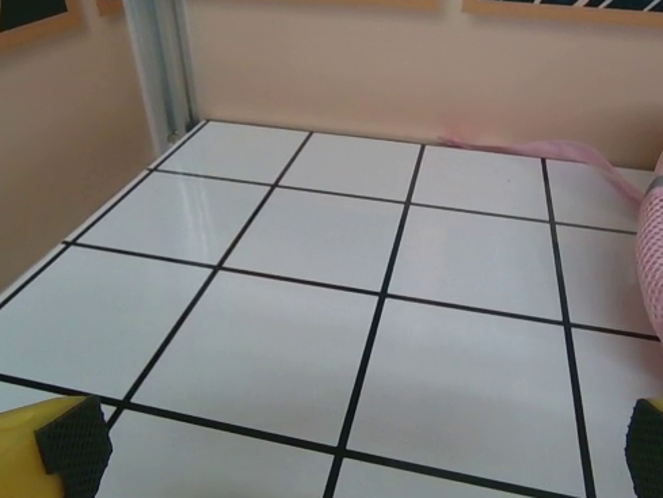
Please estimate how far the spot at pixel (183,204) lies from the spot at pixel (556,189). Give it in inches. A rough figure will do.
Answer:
11 in
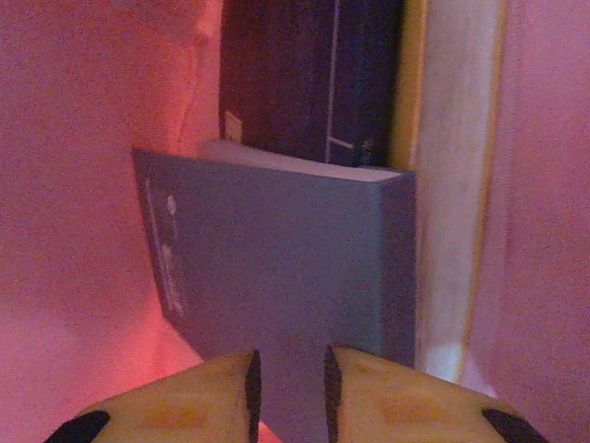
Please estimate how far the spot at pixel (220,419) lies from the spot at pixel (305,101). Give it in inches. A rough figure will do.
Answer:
3 in
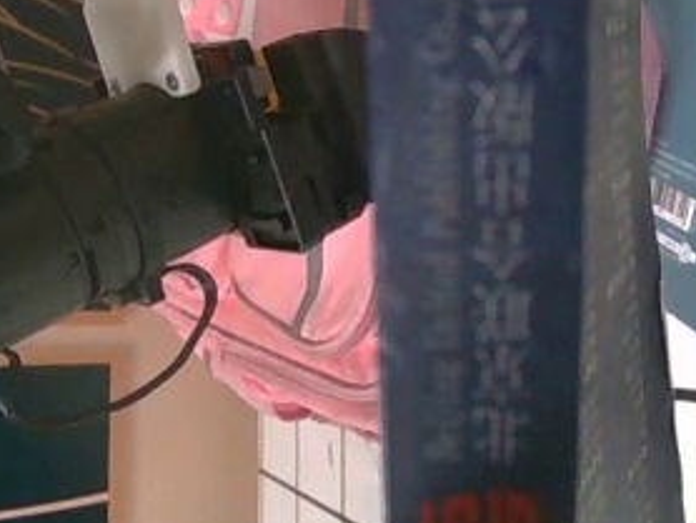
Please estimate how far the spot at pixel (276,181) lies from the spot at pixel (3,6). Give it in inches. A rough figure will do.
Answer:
23 in
